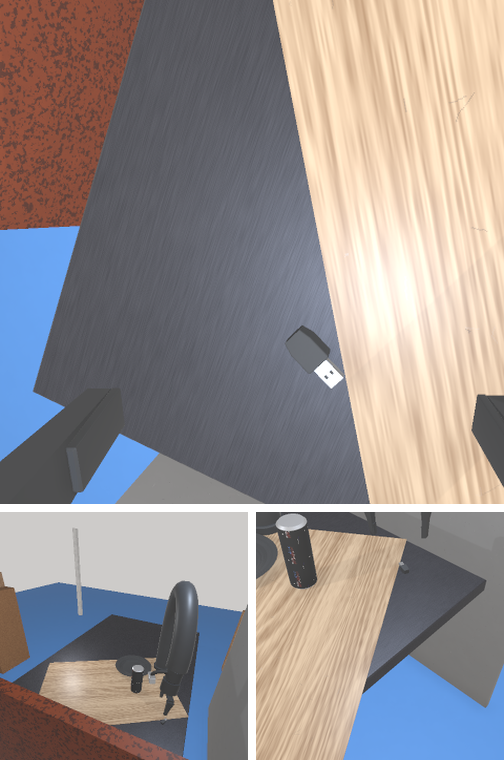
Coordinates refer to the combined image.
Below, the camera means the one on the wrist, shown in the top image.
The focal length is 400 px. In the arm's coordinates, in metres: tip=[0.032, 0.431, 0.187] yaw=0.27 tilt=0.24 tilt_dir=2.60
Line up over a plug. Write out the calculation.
Plug: pixel (313, 355)
Where the gripper would land: (331, 320)
Offset right in the picture ≈ -0.007 m
Offset up in the picture ≈ -0.014 m
Picture right, in the arm's axes = (cos(yaw), sin(yaw)) = (cos(0.27), sin(0.27)) = (0.964, 0.267)
Picture up, in the arm's axes = (-sin(yaw), cos(yaw)) = (-0.267, 0.964)
Move = offset right × picture right + offset up × picture up = -0.007 × (0.964, 0.267) + (-0.014) × (-0.267, 0.964) = (-0.003, -0.015) m
Target = tip + move = (0.032, 0.431) + (-0.003, -0.015) = (0.029, 0.416) m
Distance to move = √((-0.003)² + (-0.015)²) = 0.015 m
Lined up to begin with (within 0.02 m)? 0.015 < 0.02, so yes
